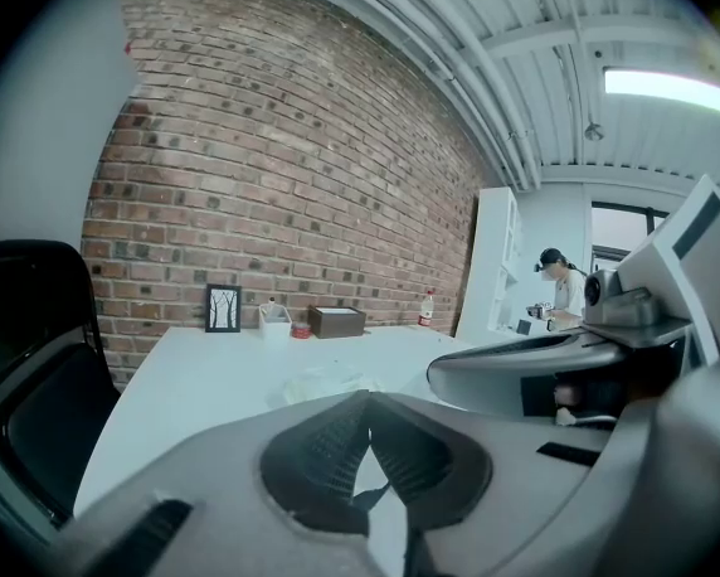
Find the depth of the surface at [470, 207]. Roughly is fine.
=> 142 cm, roughly.
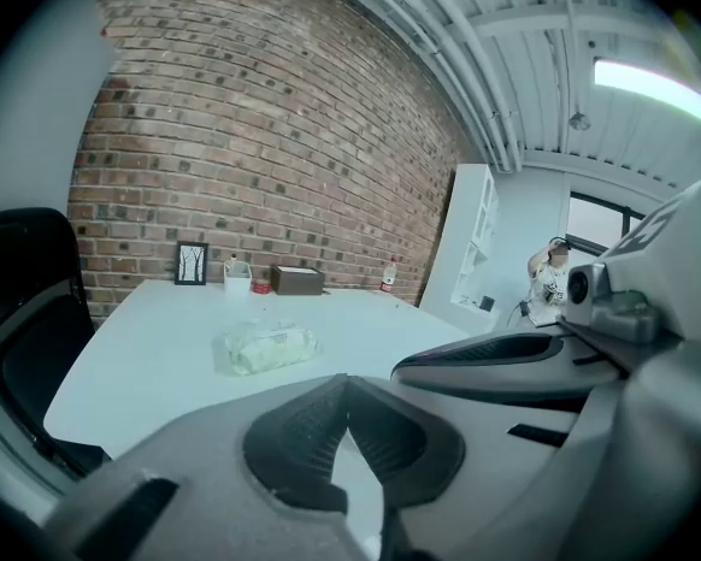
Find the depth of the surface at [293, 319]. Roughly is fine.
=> 51 cm, roughly.
